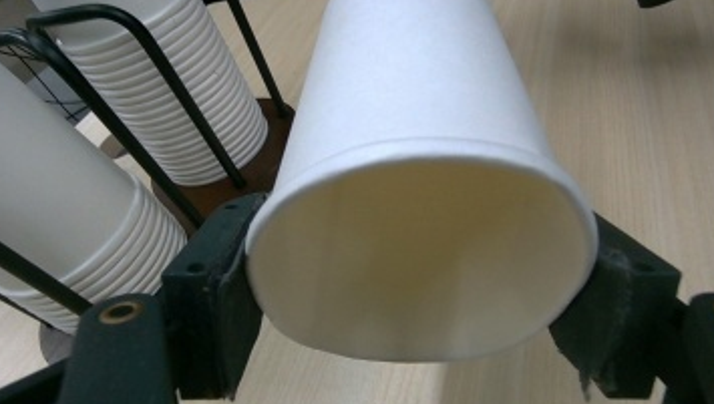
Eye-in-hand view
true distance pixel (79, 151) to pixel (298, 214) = 0.158 m
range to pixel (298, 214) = 0.066 m
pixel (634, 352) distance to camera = 0.068 m
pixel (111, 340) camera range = 0.059 m
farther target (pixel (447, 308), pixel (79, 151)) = Pixel (79, 151)
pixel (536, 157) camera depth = 0.060 m
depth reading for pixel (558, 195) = 0.062 m
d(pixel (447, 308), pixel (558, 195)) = 0.030 m
